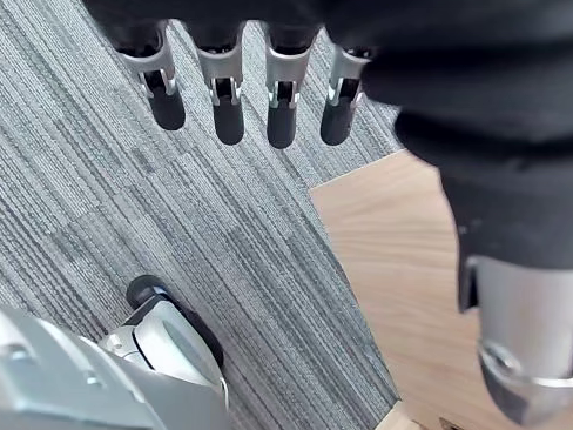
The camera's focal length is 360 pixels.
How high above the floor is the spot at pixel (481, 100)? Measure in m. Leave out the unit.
0.574
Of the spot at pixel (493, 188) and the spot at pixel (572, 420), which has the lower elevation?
spot at pixel (572, 420)
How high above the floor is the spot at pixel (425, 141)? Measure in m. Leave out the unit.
0.566
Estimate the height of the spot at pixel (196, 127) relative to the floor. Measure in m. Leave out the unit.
0.000
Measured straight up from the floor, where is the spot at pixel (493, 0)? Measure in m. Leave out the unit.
0.579
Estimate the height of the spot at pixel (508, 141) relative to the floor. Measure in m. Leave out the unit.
0.574
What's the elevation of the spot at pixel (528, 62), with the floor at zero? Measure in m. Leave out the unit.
0.579
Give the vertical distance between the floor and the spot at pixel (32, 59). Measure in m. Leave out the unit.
0.000
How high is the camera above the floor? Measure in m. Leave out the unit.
0.603
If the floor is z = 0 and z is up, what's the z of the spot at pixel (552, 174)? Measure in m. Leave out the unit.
0.577
